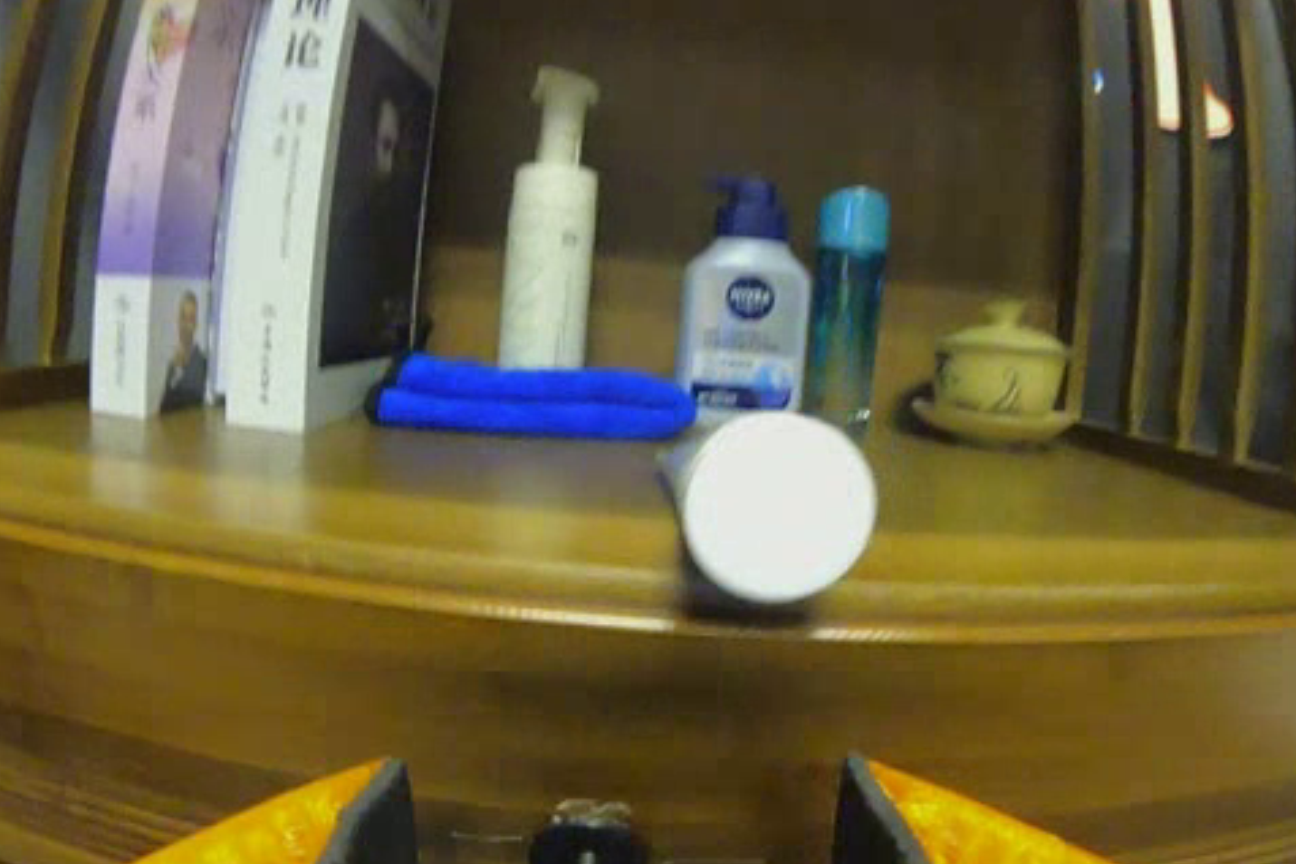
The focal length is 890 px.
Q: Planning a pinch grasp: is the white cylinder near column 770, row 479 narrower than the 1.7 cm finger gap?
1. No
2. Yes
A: 1. No
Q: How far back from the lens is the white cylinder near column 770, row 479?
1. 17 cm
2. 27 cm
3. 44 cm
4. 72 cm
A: 1. 17 cm
